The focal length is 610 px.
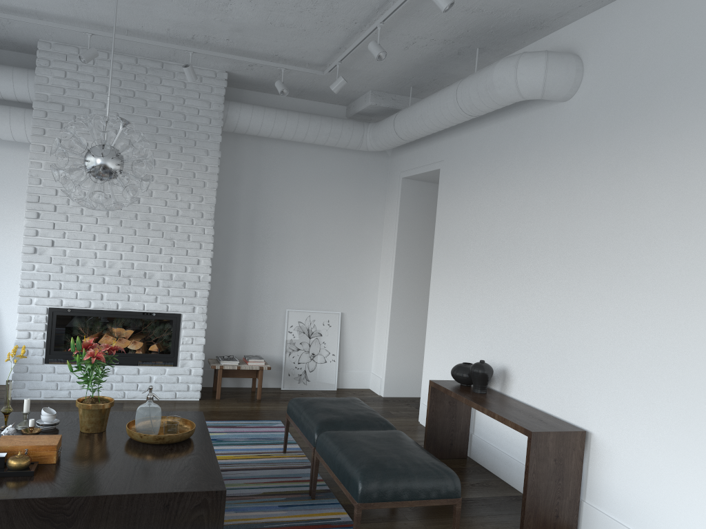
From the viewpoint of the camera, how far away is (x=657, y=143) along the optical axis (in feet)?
10.9

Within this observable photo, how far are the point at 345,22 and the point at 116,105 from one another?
2.45m

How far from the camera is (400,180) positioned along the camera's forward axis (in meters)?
6.79

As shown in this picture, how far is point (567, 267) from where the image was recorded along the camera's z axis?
13.0 feet

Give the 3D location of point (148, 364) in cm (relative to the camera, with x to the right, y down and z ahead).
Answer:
(-195, 96, 584)

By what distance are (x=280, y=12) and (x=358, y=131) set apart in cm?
225

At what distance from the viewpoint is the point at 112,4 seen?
4.47 meters

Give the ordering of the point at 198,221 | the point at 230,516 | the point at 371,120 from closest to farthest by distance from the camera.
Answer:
the point at 230,516 → the point at 198,221 → the point at 371,120

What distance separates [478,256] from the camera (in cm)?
505

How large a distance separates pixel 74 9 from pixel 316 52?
1.88 meters

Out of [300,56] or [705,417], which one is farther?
[300,56]

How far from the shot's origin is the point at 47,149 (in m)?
5.46

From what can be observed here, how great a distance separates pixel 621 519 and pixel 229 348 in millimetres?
4339

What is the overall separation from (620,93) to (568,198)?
717 mm

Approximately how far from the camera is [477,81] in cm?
439

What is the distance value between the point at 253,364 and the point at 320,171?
7.42 ft

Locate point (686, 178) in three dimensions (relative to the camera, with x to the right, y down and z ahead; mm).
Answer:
(1708, -443, 3133)

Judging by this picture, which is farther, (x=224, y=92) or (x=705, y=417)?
(x=224, y=92)

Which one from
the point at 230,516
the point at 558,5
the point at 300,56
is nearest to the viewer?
the point at 230,516

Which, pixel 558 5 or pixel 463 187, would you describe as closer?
pixel 558 5

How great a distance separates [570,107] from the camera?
13.3 ft

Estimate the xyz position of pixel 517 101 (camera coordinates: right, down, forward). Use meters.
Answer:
(1.14, -1.13, 4.22)

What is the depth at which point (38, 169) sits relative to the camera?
17.9 ft
